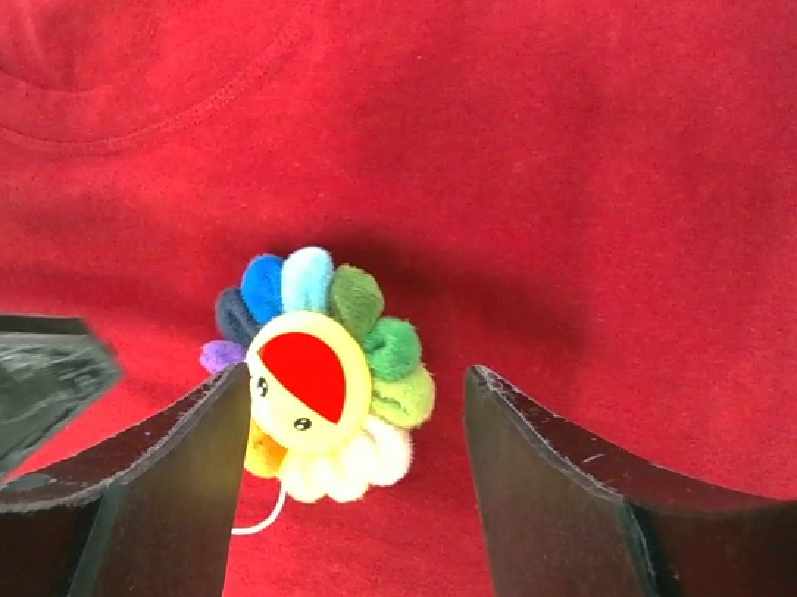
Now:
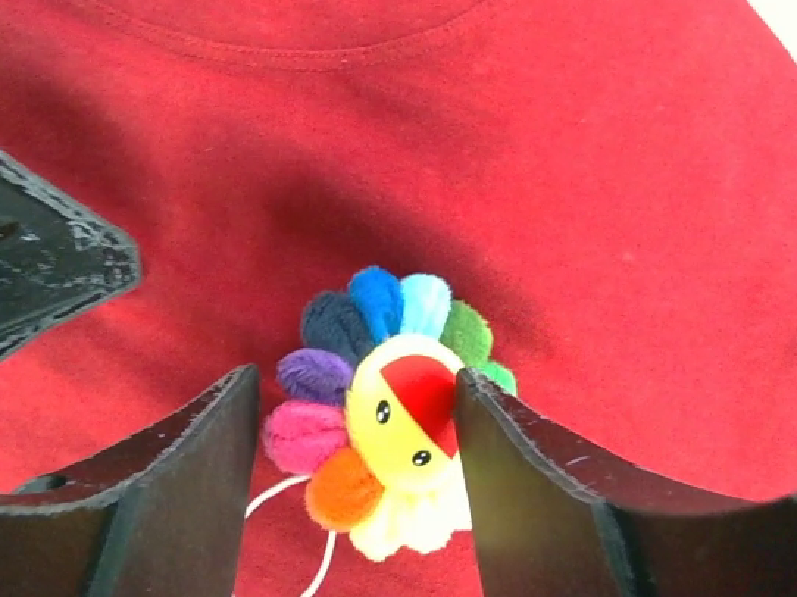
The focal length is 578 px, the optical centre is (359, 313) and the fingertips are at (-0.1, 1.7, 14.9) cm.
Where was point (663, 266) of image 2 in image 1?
[563, 161]
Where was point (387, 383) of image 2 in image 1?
[263, 362]
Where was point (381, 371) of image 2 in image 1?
[258, 352]
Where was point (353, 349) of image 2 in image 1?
[246, 334]
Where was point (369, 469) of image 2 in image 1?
[265, 434]
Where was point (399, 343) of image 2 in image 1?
[274, 324]
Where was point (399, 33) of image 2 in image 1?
[245, 63]
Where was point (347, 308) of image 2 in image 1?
[234, 301]
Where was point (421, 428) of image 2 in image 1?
[297, 398]
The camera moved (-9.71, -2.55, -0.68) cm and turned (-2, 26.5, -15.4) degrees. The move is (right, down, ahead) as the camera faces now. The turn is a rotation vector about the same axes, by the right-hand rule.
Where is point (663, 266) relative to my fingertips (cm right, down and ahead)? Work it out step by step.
Same point in image 1: (563, 161)
Lens distortion: small
Without the rotation = (563, 161) rotated by (2, -26.5, 15.4) degrees = (325, 171)
Disparity in x = 325 − 663 = -338 px
Pixels from centre = 325 − 359 = -34 px
Depth = (focal length × move right − pixels from centre × move ahead) / disparity = (578 × (-9.71) − (-34) × (-0.68)) / (-338) = (-5612.38 − 23.12) / (-338) = -5635.5 / (-338) = 16.7 cm
Right of the camera = (x − centre x) × depth / focal length = (663 − 359) × 16.7 / 578 = 8.8 cm
Down from the camera = (y − centre y) × depth / focal length = (266 − 313) × 16.7 / 578 = -1.4 cm
From the fingertips = (right, down, depth) − fingertips = (8.8, -1.4, 16.7) − (-0.1, 1.7, 14.9) = (8.9, -3.1, 1.8) cm
Between the fingers? no
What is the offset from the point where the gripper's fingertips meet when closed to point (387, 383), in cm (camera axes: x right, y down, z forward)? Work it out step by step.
Same point in image 1: (263, 362)
Lens distortion: small
Without the rotation = (263, 362) rotated by (2, -26.5, 15.4) degrees = (-66, 275)
Disparity in x = -66 − 387 = -453 px
Pixels from centre = -66 − 359 = -425 px
Depth = (focal length × move right − pixels from centre × move ahead) / disparity = (578 × (-9.71) − (-425) × (-0.68)) / (-453) = (-5612.38 − 289) / (-453) = -5901.38 / (-453) = 13.0 cm
Right of the camera = (x − centre x) × depth / focal length = (387 − 359) × 13.0 / 578 = 0.6 cm
Down from the camera = (y − centre y) × depth / focal length = (383 − 313) × 13.0 / 578 = 1.6 cm
From the fingertips = (right, down, depth) − fingertips = (0.6, 1.6, 13.0) − (-0.1, 1.7, 14.9) = (0.7, -0.1, -1.9) cm
Between the fingers? maybe
